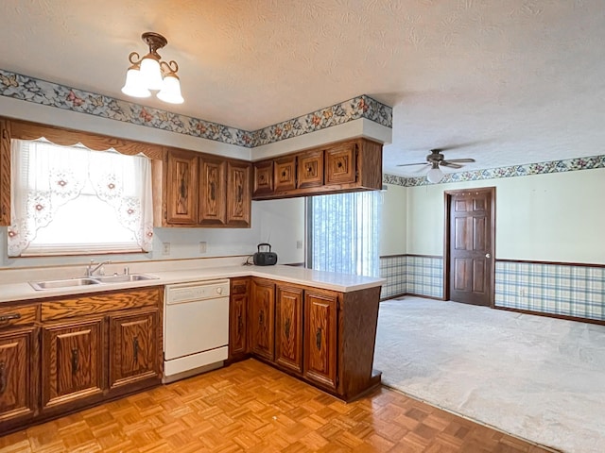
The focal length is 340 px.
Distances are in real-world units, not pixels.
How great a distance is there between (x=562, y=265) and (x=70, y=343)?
617 centimetres

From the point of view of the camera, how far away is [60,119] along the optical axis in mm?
2615

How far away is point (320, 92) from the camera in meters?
2.70

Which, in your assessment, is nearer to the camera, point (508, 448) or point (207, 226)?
point (508, 448)

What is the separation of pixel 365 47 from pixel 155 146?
6.83 feet

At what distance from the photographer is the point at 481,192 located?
19.5ft

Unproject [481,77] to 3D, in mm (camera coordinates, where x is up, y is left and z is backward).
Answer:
(1036, -1246, -2385)

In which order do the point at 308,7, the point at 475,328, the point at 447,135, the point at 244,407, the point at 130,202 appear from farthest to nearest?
the point at 475,328, the point at 447,135, the point at 130,202, the point at 244,407, the point at 308,7

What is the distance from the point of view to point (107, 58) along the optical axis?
7.22ft

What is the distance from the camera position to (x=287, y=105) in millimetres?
2998

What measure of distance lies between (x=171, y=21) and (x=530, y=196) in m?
5.64

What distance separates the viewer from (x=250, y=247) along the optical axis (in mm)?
4055

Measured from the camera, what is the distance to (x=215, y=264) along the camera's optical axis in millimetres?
3748

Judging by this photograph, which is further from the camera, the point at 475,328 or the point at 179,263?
the point at 475,328

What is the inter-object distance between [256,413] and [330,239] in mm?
2901

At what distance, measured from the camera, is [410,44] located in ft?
6.46

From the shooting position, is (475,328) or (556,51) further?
(475,328)

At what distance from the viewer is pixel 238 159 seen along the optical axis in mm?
3750

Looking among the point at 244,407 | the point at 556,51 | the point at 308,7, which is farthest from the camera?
the point at 244,407

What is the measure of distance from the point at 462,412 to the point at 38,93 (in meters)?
3.87

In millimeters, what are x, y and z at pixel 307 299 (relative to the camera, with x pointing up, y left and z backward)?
(-611, -43, -2857)

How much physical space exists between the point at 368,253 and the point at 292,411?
136 inches

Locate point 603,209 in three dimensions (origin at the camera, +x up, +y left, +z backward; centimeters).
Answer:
(23, -423, -481)
